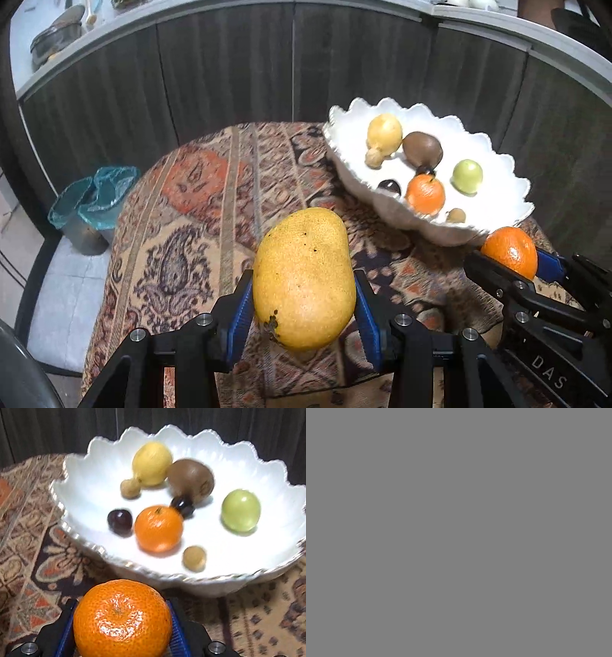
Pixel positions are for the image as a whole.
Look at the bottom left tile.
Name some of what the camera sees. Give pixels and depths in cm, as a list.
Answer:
- tangerine [123, 626]: 8.4 cm
- bowl [268, 473]: 27.9 cm

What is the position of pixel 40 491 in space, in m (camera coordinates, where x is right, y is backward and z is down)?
(-0.166, -0.311, -0.063)

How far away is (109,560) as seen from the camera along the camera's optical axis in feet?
0.476

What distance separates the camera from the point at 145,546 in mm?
218

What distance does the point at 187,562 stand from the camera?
0.683 ft

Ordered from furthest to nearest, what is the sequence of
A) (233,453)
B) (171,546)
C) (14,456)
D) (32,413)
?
(14,456)
(32,413)
(233,453)
(171,546)

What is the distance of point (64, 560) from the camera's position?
0.222m

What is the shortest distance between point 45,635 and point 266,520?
0.259 m

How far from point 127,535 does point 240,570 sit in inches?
4.81

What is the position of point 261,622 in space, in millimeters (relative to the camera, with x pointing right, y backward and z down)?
(99, -178, 77)

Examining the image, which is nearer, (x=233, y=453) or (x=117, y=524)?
(x=117, y=524)

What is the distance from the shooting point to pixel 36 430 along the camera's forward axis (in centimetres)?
64.9

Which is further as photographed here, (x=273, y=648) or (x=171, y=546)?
(x=171, y=546)

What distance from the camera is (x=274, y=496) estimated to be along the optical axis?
10.32 inches

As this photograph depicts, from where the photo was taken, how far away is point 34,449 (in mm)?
698

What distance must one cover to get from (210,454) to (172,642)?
301mm

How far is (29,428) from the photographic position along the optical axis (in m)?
0.641

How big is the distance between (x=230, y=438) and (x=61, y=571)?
0.696 metres
